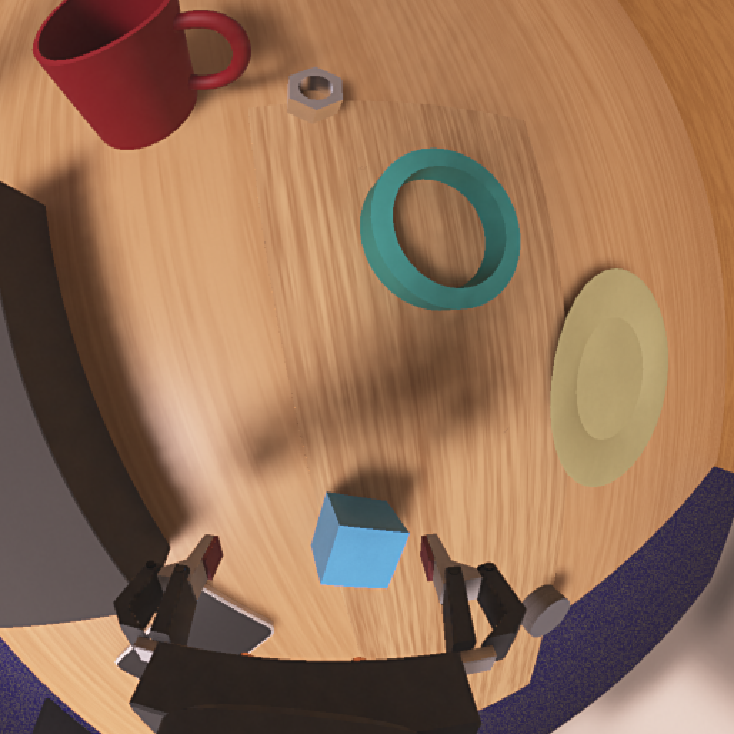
**Question:** Distance of the cylinder @ column 544, row 610 from the lens? [cm]
**Answer:** I'd estimate 25.7 centimetres.

**Question:** The nut @ column 316, row 84: more than 30 centimetres from the lens or not?
**Answer:** Nope.

**Question:** Camera distance of the mug @ column 144, row 70? [cm]
**Answer:** Looks like 10.0 centimetres.

**Question:** What's the camera depth reading for the block @ column 357, row 541? [cm]
**Answer:** The camera is 17.7 centimetres from the block @ column 357, row 541.

**Question:** what depth is the plate @ column 609, row 377 at
[cm]
**Answer:** About 26.9 centimetres.

**Question:** quick q: the box @ column 34, row 436 farther from cam than the surface at column 544, row 353?
**Answer:** Nope.

**Question:** In three-dimensional space, how far apart are the cylinder @ column 544, row 610 and the surface at column 57, row 469? [cm]
**Answer:** Around 39.4 centimetres, point to point.

**Question:** What's the camera depth reading for the surface at column 57, row 469? [cm]
**Answer:** Its depth is about 11.3 centimetres.

